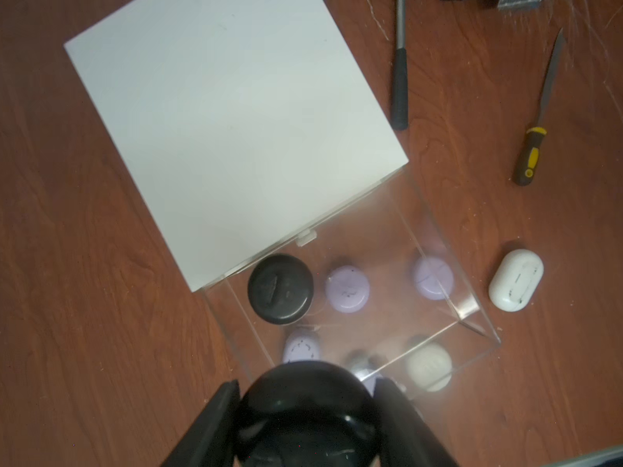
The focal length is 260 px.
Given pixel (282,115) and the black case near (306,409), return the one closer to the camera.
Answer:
black case near (306,409)
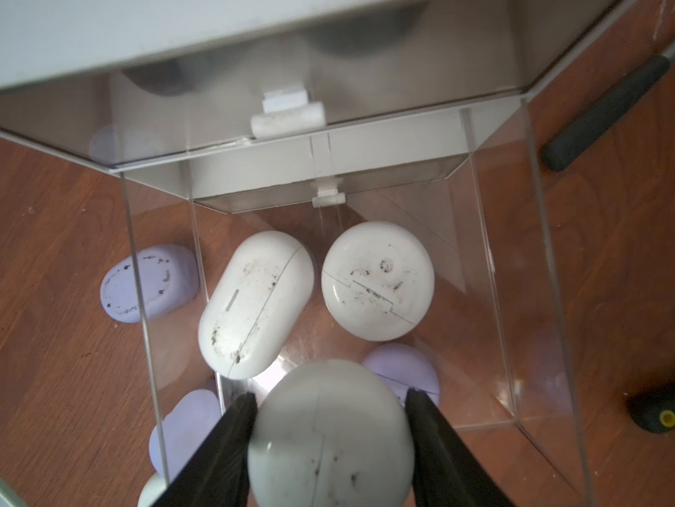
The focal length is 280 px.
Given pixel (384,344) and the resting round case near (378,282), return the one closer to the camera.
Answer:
resting round case near (378,282)
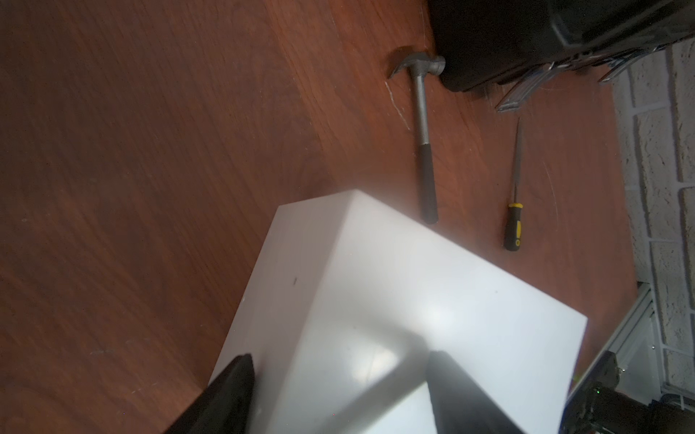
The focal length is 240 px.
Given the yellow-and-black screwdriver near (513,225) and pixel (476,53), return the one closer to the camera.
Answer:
pixel (476,53)
